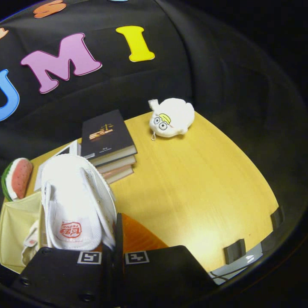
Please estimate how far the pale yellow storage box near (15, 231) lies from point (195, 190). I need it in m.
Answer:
It comes to 0.555 metres.
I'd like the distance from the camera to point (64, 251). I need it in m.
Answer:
0.051 metres or so.
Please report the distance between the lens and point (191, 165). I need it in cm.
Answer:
Close to 44.0 centimetres.
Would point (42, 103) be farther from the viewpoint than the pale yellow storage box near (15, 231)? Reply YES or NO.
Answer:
YES
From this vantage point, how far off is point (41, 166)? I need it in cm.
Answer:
Close to 49.2 centimetres.
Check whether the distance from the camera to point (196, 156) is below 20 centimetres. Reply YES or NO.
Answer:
NO
